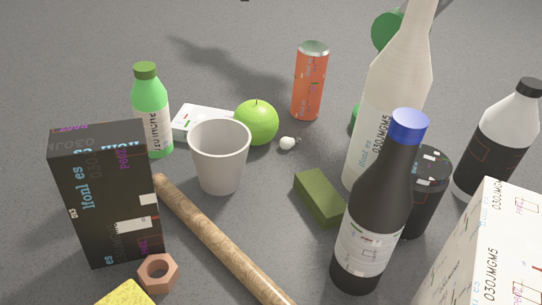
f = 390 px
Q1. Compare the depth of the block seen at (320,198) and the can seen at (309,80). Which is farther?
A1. The can

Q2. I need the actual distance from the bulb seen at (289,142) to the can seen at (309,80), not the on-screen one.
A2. Approximately 4.3 inches

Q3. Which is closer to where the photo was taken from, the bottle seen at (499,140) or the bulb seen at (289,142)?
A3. The bottle

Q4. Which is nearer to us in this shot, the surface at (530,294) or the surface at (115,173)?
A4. The surface at (530,294)

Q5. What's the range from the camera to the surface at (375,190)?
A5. Approximately 14.1 inches

